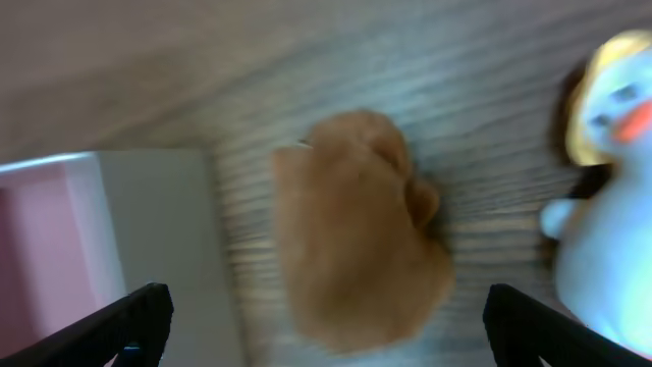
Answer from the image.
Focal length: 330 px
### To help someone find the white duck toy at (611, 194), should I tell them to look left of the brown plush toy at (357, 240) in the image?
no

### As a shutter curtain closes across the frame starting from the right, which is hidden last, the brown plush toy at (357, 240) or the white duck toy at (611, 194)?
the brown plush toy

